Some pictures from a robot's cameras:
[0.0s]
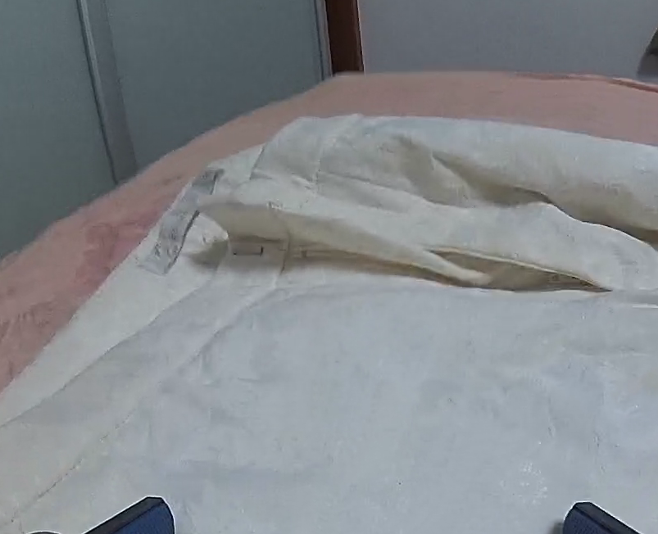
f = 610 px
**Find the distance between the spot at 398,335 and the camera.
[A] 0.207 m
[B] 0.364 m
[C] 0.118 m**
A

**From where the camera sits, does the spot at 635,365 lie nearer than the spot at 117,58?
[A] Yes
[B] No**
A

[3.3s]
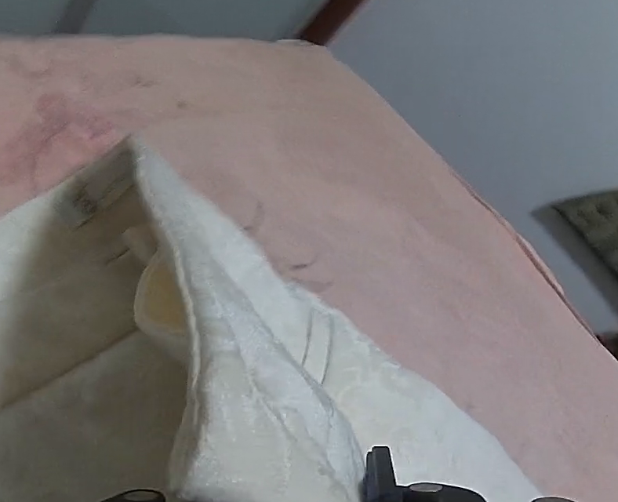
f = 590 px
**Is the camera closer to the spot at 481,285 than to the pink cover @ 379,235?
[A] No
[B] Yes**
A

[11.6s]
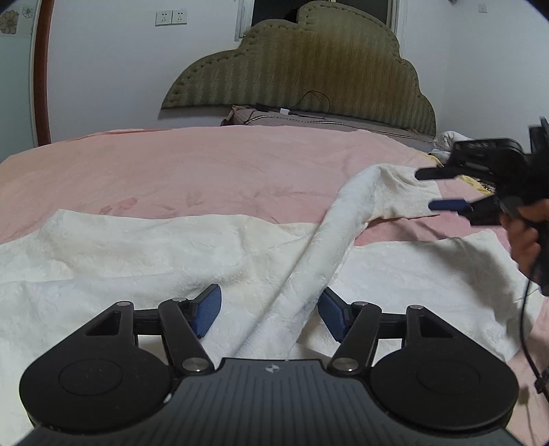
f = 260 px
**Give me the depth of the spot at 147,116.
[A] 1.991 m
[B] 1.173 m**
B

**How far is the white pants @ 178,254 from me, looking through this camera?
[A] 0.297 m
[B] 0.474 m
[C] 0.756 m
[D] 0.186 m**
D

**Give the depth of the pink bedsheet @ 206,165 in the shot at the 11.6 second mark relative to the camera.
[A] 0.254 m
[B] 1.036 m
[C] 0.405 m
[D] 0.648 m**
C

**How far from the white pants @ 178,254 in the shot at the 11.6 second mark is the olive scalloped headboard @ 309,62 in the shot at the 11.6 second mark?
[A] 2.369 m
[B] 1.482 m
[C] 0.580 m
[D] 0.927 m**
B

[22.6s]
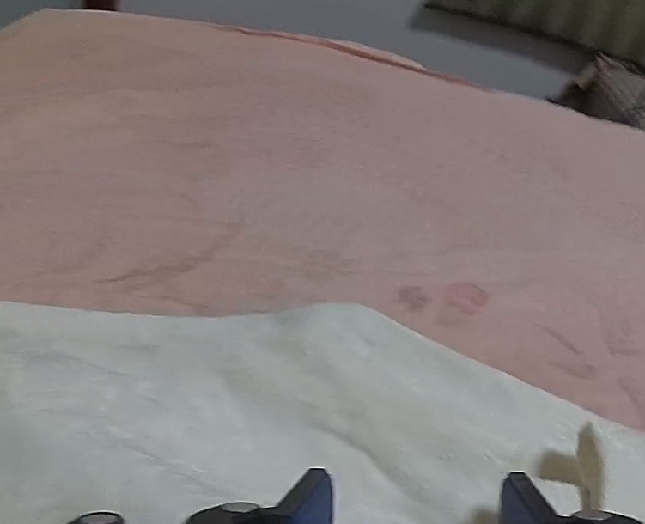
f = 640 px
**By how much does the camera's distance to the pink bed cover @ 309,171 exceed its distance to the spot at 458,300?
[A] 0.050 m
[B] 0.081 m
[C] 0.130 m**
B

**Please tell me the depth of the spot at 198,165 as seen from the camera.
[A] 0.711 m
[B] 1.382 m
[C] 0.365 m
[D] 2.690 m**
C

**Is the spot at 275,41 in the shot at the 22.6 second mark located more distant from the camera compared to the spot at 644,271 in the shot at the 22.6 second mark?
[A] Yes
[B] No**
A

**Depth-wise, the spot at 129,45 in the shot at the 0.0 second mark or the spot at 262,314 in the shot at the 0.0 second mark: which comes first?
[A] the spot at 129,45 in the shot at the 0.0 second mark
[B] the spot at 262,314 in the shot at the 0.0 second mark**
B

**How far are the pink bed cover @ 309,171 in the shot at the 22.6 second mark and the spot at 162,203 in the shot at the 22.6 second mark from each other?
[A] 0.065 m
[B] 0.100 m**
B

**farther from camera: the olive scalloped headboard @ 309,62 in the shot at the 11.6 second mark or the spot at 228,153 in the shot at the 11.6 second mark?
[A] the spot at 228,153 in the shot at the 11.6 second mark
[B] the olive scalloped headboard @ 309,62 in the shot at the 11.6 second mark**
B

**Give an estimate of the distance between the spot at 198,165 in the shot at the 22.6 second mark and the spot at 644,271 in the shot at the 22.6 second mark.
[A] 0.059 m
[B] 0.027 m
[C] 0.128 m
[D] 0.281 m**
D

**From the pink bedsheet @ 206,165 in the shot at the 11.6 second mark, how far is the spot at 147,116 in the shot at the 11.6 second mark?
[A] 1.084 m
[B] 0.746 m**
A

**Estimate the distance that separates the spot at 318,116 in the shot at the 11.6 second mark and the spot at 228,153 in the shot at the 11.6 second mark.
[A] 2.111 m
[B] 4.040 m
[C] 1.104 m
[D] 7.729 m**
C

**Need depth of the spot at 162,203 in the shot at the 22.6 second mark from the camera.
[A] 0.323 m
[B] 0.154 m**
A

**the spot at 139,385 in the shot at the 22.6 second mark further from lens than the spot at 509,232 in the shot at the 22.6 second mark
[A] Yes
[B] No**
B

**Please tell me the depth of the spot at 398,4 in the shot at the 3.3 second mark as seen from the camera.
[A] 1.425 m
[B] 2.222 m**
A

